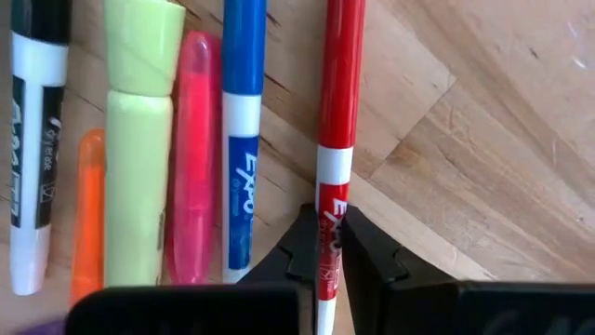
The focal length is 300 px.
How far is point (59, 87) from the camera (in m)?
0.083
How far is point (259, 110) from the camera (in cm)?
9.0
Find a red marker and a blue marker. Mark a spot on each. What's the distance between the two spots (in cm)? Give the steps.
Red marker: pixel (338, 111), depth ≈ 9.0 cm
Blue marker: pixel (243, 121), depth ≈ 8.7 cm
Difference across the image ≈ 2.8 cm
Depth difference = 9.0 - 8.7 = 0.3 cm
Total distance = √(difference across the image² + depth difference²) = √(2.8² + 0.3²) = 2.8 cm
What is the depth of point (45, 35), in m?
0.076
